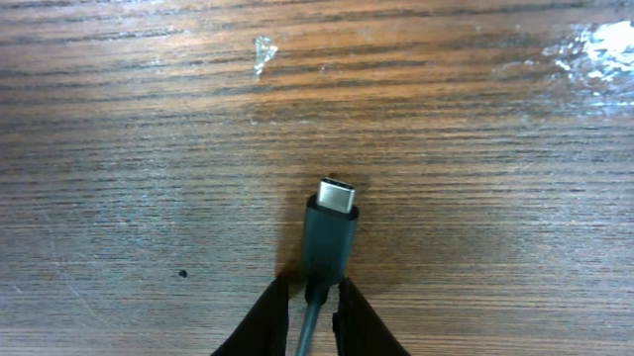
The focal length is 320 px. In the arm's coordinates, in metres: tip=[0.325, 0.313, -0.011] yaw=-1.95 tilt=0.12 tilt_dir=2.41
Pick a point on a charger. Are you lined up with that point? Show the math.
Charger: at (330, 232)
Going straight down, the gripper lands at: (313, 295)
Gap right in the picture ≈ 0.004 m
Gap up in the picture ≈ 0.025 m
Picture right, in the arm's axes = (cos(yaw), sin(yaw)) = (cos(-1.95), sin(-1.95)) = (-0.370, -0.929)
Picture up, in the arm's axes = (-sin(yaw), cos(yaw)) = (0.929, -0.370)
Move = gap right × picture right + gap up × picture up = 0.004 × (-0.370, -0.929) + 0.025 × (0.929, -0.370) = (0.022, -0.013) m
Target = tip + move = (0.325, 0.313) + (0.022, -0.013) = (0.347, 0.300) m
Distance to move = √(0.022² + (-0.013)²) = 0.026 m
Lined up (within 0.02 m)? 0.026 ≥ 0.02, so no
